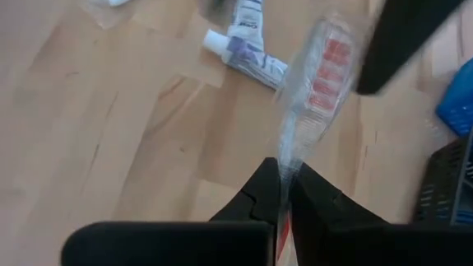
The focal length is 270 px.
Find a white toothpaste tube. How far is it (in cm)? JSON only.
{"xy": [243, 56], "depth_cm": 22.7}
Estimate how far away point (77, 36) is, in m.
0.211
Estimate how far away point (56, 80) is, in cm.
19.6
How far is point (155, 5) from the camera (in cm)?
23.9
